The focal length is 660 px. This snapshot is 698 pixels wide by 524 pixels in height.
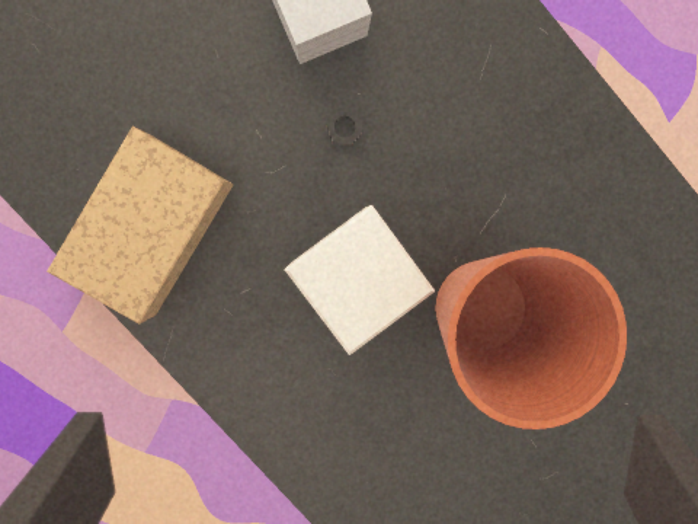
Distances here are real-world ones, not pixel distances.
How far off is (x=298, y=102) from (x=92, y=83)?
0.328 ft

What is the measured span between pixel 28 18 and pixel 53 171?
0.07 meters

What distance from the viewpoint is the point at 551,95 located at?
333mm

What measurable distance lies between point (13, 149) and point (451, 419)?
25.6 cm

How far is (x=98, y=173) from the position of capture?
0.33 metres

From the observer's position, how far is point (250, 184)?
0.33 meters

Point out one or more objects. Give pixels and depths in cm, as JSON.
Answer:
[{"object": "cube", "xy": [359, 280], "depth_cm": 28.9}, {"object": "block", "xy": [323, 24], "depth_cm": 29.2}, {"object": "cup", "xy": [532, 335], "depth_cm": 32.0}, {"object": "box", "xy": [140, 226], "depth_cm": 30.1}]

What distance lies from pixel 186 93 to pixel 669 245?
259 mm

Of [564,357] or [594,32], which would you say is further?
[594,32]

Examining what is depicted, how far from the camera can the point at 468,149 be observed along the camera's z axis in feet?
1.09

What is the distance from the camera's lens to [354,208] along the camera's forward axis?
1.096ft

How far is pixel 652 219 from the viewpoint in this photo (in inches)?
13.35

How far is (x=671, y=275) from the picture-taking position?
341 mm

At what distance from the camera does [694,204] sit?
1.113 ft

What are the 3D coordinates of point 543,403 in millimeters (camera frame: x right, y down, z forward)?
(79, 57, 264)

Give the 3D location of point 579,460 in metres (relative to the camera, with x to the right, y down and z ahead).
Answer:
(0.122, 0.105, 0.346)
